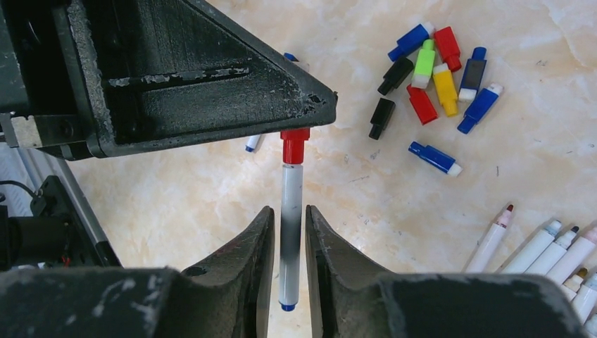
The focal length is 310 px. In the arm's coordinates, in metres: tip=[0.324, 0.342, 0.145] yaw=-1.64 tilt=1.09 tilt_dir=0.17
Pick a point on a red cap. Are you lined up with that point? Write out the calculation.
Red cap: at (422, 103)
Spot straight below the gripper: (290, 212)
Gap right in the picture ≈ 0.062 m
Gap up in the picture ≈ 0.088 m
Picture right, in the arm's axes = (cos(yaw), sin(yaw)) = (cos(-1.64), sin(-1.64)) = (-0.069, -0.998)
Picture up, in the arm's axes = (-sin(yaw), cos(yaw)) = (0.998, -0.069)
Move = gap right × picture right + gap up × picture up = 0.062 × (-0.069, -0.998) + 0.088 × (0.998, -0.069) = (0.084, -0.068) m
New position = tip + move = (0.324, 0.342) + (0.084, -0.068) = (0.408, 0.274) m
Distance to move = √(0.084² + (-0.068)²) = 0.108 m
Lined up (within 0.02 m)? 0.108 ≥ 0.02, so no
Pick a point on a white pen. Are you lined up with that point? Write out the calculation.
White pen: at (492, 239)
Spot straight below the gripper: (290, 212)
Gap right in the picture ≈ 0.102 m
Gap up in the picture ≈ -0.017 m
Picture right, in the arm's axes = (cos(yaw), sin(yaw)) = (cos(-1.64), sin(-1.64)) = (-0.069, -0.998)
Picture up, in the arm's axes = (-sin(yaw), cos(yaw)) = (0.998, -0.069)
Move = gap right × picture right + gap up × picture up = 0.102 × (-0.069, -0.998) + (-0.017) × (0.998, -0.069) = (-0.024, -0.101) m
New position = tip + move = (0.324, 0.342) + (-0.024, -0.101) = (0.300, 0.241) m
Distance to move = √((-0.024)² + (-0.101)²) = 0.104 m
Lined up (within 0.02 m)? 0.104 ≥ 0.02, so no
